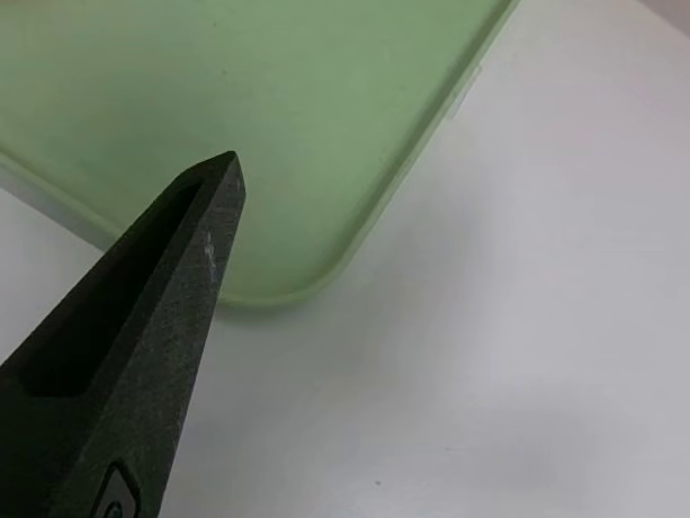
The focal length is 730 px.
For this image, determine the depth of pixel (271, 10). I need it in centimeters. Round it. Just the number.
28
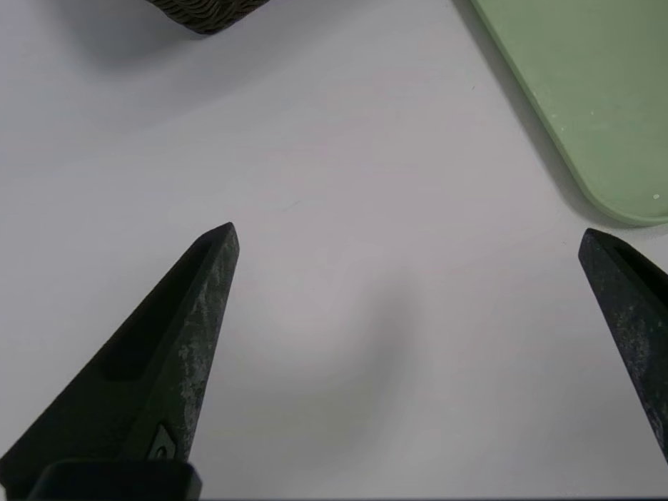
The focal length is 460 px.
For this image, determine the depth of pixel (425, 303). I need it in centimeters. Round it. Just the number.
24
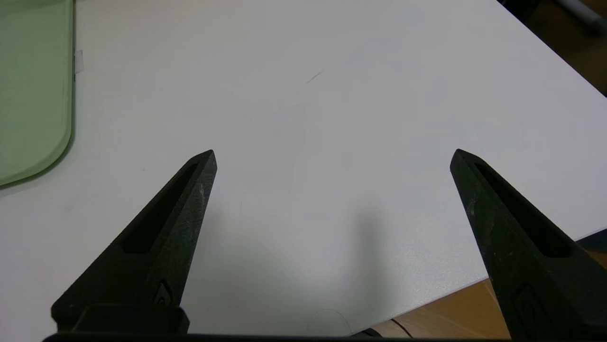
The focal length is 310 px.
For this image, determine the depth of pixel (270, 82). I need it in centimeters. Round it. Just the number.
26
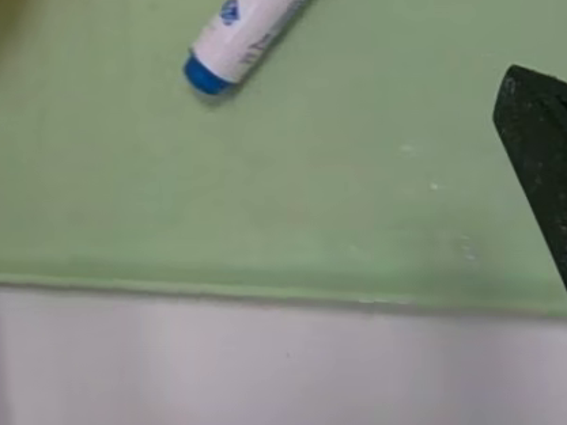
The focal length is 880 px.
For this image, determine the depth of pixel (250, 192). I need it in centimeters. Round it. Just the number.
25
